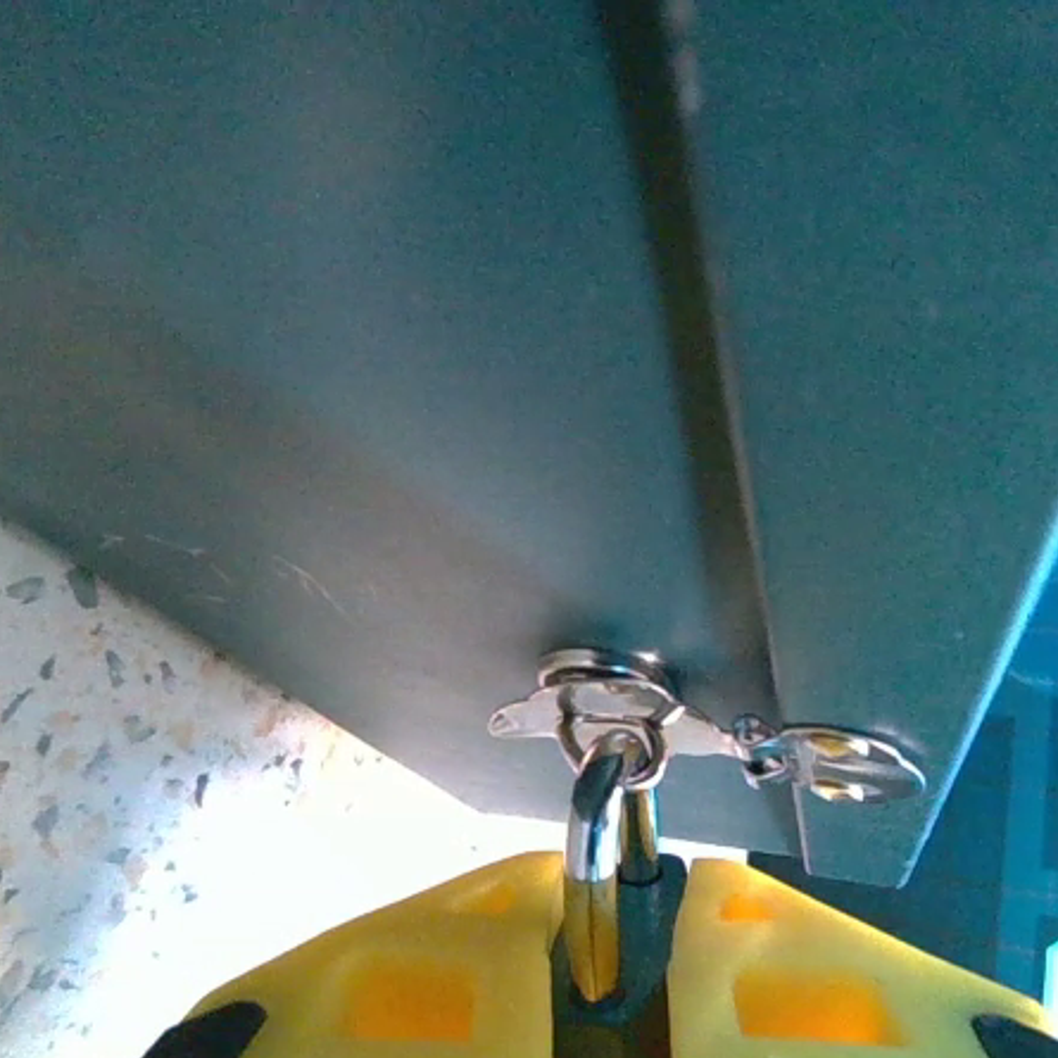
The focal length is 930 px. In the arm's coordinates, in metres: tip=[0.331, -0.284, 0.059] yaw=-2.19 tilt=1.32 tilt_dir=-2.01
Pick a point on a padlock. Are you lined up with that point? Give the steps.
Padlock: pixel (602, 940)
Spot straight below the gripper: (212, 836)
Offset right in the image ≈ -0.015 m, ignoring height (the point only appears right of the landing spot because of the viewpoint)
Offset up in the image ≈ 0.009 m, ignoring height (the point only appears below the landing spot because of the viewpoint)
Image right, in the arm's axes = (cos(yaw), sin(yaw)) = (cos(-2.19), sin(-2.19)) = (-0.580, -0.814)
Image up, in the arm's axes = (-sin(yaw), cos(yaw)) = (0.814, -0.580)
Move = offset right * image right + offset up * image up = -0.015 * (-0.580, -0.814) + 0.009 * (0.814, -0.580) = (0.016, 0.007) m
Target = tip + move = (0.331, -0.284) + (0.016, 0.007) = (0.347, -0.277) m
Distance to move = sqrt(0.016^2 + 0.007^2) = 0.017 m
Lined up (within 0.02 m)? 0.017 < 0.02, so yes
